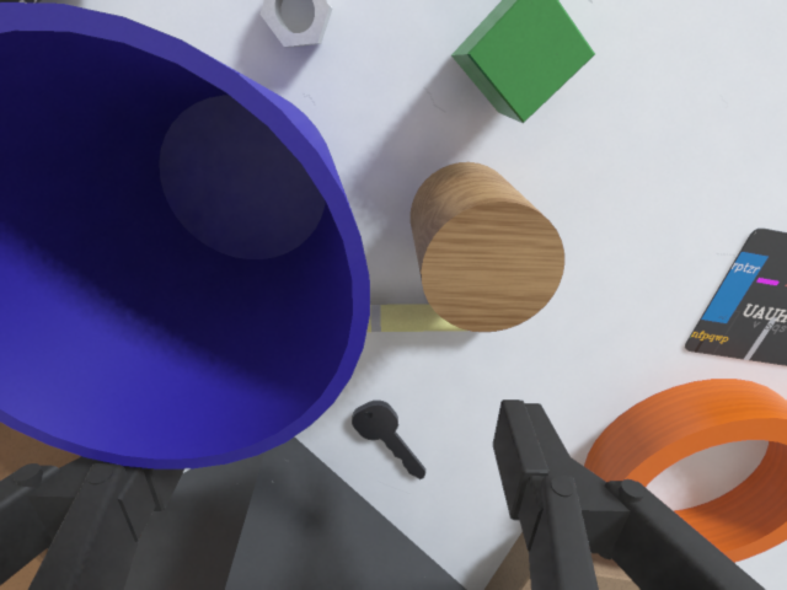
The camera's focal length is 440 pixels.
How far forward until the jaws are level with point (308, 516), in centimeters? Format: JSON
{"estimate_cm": 2.2}

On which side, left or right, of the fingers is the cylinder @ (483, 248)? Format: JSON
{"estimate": "right"}

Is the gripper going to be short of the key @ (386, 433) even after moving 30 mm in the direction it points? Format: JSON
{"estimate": true}

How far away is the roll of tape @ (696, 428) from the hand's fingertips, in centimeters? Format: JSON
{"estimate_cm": 14.1}

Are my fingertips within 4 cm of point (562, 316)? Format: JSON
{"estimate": false}

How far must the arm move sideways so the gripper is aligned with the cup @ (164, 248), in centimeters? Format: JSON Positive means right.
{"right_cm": -5.8}

